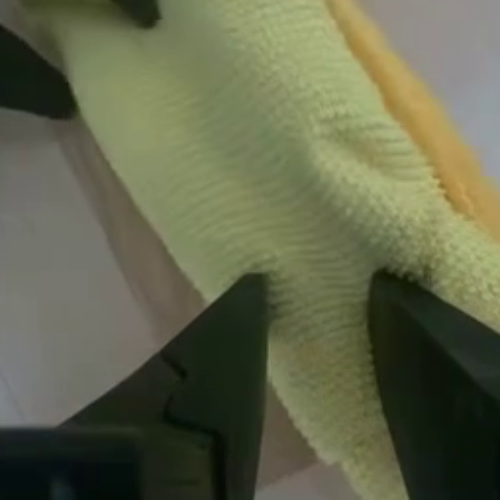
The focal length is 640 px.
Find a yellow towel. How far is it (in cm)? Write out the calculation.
Position in the image: (271, 167)
Edge pixels: (148, 217), (356, 61)
Apparent size = √((356 − 148)² + (217 − 61)²) = 260 px
Real size ≈ 4.8 cm
Depth = focal length × real size / apparent size = 640 × 4.8 / 260 = 11.8 cm
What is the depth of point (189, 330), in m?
0.081
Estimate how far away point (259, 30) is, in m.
0.110
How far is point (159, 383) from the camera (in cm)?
6.6
